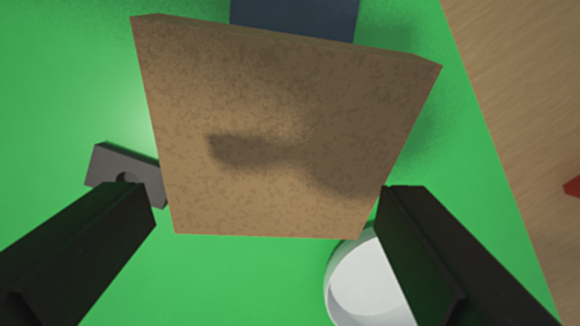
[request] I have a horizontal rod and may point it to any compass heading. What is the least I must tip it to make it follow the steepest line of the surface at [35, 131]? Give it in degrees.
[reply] 0 degrees
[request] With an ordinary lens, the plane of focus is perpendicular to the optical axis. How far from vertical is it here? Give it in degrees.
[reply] 73 degrees
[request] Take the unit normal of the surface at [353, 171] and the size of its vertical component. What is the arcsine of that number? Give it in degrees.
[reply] 70 degrees
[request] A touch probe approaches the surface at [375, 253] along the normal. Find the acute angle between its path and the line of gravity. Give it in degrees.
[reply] 0 degrees
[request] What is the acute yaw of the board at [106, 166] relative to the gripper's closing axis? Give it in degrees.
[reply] 24 degrees
